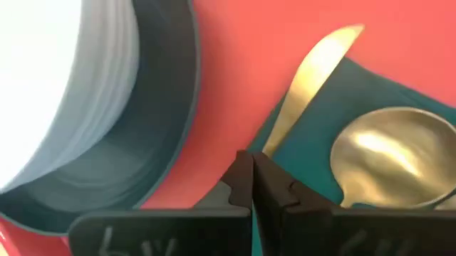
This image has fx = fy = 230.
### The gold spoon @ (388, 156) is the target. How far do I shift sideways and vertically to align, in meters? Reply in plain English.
0.070 m to the right and 0.002 m up to line up with the gold spoon @ (388, 156).

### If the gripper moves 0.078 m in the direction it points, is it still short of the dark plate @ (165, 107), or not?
no

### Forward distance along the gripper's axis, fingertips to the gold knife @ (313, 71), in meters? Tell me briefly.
0.033 m.

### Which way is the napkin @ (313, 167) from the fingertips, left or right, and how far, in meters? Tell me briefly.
Roughly 0.036 m to the right.

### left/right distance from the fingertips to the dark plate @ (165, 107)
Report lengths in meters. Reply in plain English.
0.051 m to the left to line up with the dark plate @ (165, 107).

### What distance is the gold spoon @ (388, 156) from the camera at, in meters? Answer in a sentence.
The gold spoon @ (388, 156) sits about 0.115 m away.

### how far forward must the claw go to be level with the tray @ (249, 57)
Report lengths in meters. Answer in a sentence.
I'd say 0.051 m.

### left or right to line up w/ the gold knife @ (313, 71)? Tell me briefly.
Looks like right.

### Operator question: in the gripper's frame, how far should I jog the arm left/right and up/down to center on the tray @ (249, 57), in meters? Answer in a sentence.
To line the gripper up with the tray @ (249, 57) in its own frame, it should move 0.002 m to the right and 0.046 m up.

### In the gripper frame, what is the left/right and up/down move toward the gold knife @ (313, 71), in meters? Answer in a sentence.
The in-plane displacement from the gripper axis to the gold knife @ (313, 71) amounts to 0.036 m to the right and 0.040 m up.

